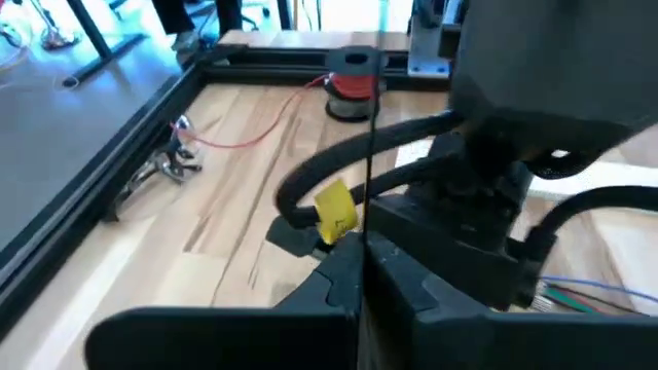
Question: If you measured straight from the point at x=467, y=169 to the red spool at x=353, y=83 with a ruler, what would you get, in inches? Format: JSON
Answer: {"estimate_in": 9.7}

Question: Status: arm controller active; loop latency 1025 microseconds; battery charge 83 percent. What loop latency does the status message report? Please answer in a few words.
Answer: 1025 microseconds

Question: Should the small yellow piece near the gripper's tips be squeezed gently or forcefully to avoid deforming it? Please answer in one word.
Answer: Gently

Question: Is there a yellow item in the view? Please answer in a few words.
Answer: Yes, there is one.

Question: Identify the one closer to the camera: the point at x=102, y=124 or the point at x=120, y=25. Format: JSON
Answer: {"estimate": "point at x=102, y=124"}

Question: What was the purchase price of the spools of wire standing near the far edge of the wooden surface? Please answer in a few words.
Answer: The photo cannot show that.

